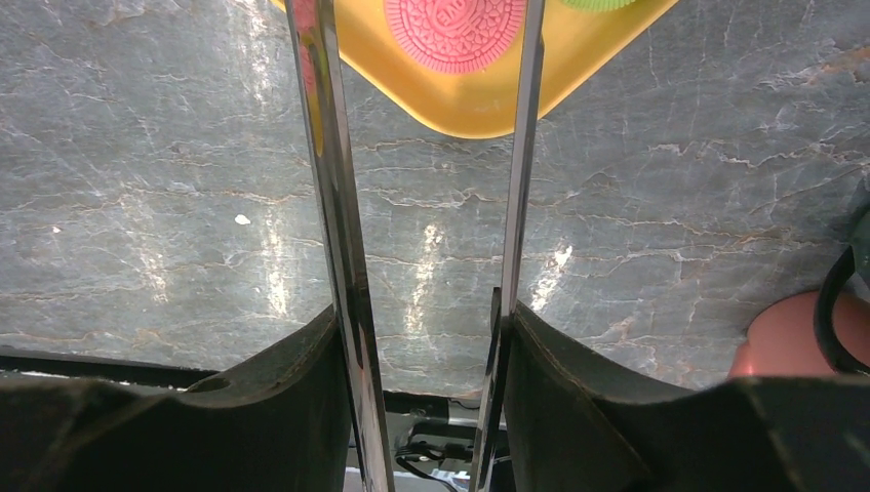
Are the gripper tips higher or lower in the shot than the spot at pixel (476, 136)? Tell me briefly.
The gripper tips are lower in the shot.
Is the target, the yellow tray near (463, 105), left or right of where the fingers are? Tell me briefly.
Right, judging by the image.
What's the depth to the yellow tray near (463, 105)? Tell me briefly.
16.4 cm or so.
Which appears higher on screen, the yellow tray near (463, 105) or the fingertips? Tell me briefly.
The yellow tray near (463, 105) is higher in the 2D image.
